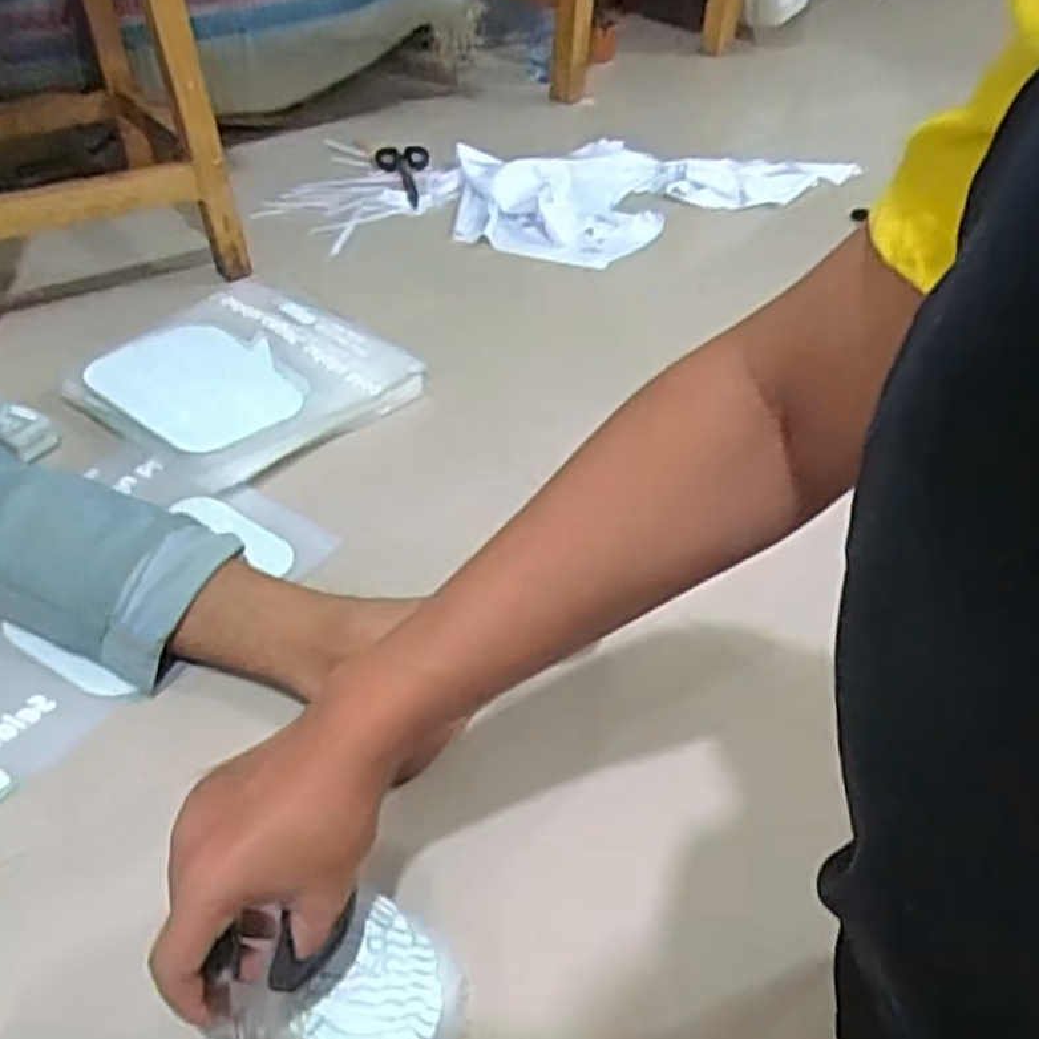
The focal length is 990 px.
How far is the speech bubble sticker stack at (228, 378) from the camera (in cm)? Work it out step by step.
Opposite edges: (116, 487), (402, 348)
Actual size across the view ≈ 29.8 cm
Apparent size = sqrt((402 - 116)^2 + (487 - 348)^2) = 318 px
Depth = focal length * actual size / apparent size = 990 * 29.8 / 318 = 92.8 cm
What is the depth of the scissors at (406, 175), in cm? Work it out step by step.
Opposite edges: (415, 145), (415, 209)
Actual size across the view ≈ 8.4 cm
Apparent size = 209 - 145 = 64 px
Depth = focal length * actual size / apparent size = 990 * 8.4 / 64 = 129.9 cm
